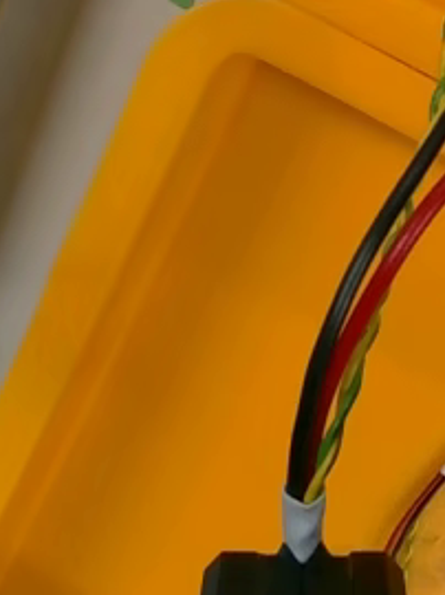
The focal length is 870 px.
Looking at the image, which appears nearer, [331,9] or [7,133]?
[331,9]

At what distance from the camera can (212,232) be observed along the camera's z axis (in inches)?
11.48

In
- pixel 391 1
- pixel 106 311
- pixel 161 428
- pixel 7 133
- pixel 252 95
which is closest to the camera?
pixel 391 1

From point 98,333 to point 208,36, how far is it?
0.089 meters

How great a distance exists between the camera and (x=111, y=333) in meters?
0.311

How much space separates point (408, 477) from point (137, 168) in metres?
0.159

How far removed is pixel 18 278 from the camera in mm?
316

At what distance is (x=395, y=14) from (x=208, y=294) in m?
0.133

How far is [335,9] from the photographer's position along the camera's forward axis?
0.195 m

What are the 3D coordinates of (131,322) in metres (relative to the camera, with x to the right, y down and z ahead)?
(-0.031, 0.008, 0.310)

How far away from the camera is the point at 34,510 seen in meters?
0.346

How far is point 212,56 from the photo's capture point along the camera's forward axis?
0.670ft

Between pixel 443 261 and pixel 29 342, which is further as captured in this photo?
pixel 443 261

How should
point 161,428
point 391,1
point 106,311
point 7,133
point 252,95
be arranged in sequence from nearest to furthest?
1. point 391,1
2. point 106,311
3. point 252,95
4. point 7,133
5. point 161,428

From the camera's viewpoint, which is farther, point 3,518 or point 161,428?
point 161,428

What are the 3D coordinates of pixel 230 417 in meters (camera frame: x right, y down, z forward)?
(0.003, 0.041, 0.317)

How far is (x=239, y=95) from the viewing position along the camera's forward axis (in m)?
0.272

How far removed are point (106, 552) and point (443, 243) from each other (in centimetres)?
17.4

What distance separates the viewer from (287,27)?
0.650 feet

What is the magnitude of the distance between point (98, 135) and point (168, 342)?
0.075 meters

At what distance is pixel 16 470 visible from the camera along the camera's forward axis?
26.3cm

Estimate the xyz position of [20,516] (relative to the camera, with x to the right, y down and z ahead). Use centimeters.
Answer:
(-7.1, 7.6, 33.2)

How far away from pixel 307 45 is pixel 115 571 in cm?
23.0
